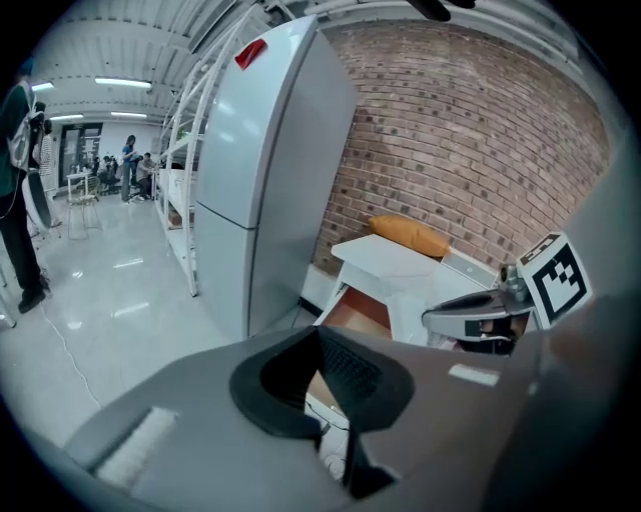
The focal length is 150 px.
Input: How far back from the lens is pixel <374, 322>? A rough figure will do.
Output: 44 cm
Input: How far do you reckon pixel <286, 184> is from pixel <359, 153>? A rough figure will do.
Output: 55 cm
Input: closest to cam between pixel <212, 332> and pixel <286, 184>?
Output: Pixel <286, 184>
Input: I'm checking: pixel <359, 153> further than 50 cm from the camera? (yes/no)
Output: Yes
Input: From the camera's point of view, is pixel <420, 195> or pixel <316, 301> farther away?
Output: Pixel <316, 301>
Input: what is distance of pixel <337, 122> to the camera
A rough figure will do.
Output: 58 cm
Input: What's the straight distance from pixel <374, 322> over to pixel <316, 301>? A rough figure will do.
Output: 70 cm
